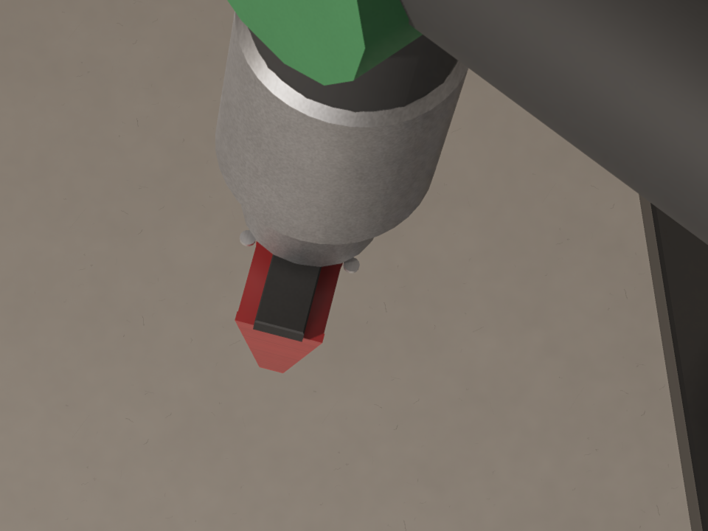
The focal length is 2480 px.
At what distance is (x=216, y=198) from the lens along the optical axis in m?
2.273

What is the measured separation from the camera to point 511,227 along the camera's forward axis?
225.9cm

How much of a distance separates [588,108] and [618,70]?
0.044 ft

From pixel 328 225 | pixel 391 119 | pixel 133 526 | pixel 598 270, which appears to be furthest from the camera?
pixel 598 270

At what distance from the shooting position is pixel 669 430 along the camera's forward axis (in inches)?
84.60

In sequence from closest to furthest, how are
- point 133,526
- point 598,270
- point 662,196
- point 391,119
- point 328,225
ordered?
1. point 662,196
2. point 391,119
3. point 328,225
4. point 133,526
5. point 598,270

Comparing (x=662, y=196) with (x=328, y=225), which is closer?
(x=662, y=196)

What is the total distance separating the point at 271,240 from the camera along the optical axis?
73.8 centimetres

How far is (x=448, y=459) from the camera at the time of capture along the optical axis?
2.132 metres

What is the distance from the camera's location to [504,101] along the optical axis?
2334 mm

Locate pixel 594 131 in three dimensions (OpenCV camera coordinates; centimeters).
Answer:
(5.1, -2.8, 52.4)

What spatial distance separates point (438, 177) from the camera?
2.287 m

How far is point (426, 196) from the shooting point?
2.276 m

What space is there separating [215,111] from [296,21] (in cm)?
173.6

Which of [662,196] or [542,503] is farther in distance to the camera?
[542,503]

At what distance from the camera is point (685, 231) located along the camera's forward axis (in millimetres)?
1185

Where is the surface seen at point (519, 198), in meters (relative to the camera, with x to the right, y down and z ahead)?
(0.152, -0.061, 2.276)

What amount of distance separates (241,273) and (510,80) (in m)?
1.691

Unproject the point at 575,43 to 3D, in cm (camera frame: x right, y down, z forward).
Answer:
(4.7, -4.7, 52.1)

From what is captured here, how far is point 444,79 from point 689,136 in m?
0.163

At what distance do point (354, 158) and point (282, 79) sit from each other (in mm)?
32

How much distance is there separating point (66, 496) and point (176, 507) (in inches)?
3.72
